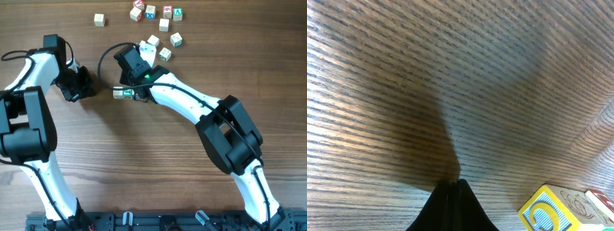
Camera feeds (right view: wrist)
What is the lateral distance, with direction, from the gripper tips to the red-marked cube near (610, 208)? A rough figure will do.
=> right 11 cm
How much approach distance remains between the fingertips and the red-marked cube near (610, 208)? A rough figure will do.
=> 3 cm
